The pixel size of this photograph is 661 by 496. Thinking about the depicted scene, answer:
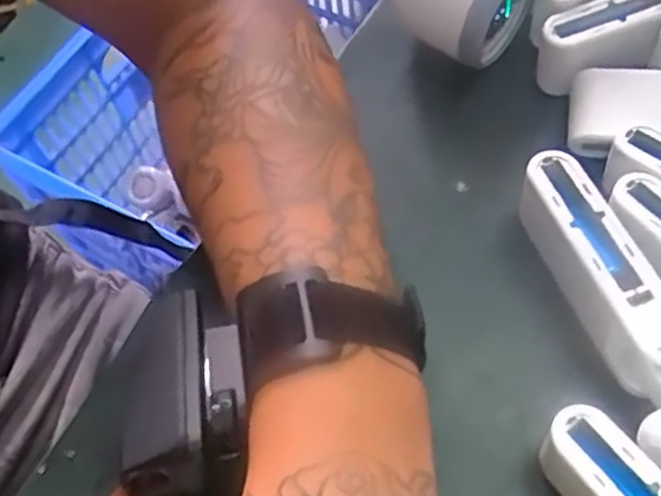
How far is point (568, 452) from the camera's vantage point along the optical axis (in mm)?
263

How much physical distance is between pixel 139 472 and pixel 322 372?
6.7 cm

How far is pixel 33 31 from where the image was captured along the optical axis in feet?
4.289

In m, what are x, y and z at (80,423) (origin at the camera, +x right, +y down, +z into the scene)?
(-0.101, 0.071, 0.311)

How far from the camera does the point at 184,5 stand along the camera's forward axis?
0.310 m

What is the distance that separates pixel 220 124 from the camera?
11.53 inches

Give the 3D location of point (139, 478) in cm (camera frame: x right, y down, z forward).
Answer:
(-6.0, 7.3, 24.2)

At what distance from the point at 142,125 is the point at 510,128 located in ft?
2.325

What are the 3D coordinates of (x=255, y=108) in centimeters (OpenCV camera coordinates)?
(-2.9, -5.5, 29.1)

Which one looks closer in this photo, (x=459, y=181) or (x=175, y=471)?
(x=175, y=471)

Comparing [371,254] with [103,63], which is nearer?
[371,254]

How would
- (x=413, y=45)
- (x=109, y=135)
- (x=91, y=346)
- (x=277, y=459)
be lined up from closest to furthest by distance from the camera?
(x=277, y=459) → (x=413, y=45) → (x=91, y=346) → (x=109, y=135)

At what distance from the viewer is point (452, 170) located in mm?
356

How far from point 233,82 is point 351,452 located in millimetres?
156

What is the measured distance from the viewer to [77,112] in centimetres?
87.4

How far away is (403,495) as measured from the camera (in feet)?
0.712

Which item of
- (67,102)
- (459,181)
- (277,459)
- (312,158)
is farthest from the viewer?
(67,102)

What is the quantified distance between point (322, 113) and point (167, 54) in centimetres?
7.5

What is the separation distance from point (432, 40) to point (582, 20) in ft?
0.265

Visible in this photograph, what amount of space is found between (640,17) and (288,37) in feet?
0.559

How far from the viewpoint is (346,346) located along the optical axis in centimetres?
23.4

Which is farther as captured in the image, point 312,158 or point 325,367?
point 312,158

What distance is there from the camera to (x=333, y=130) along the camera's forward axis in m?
0.296
